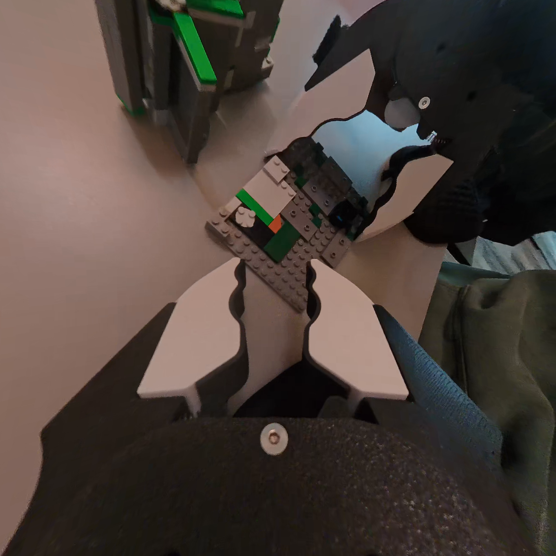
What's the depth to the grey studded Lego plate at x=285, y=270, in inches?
7.3
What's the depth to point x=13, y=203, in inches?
4.7
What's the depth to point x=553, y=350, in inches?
8.7
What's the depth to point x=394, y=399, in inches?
2.4
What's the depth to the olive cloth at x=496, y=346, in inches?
8.4
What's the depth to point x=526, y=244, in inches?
92.6
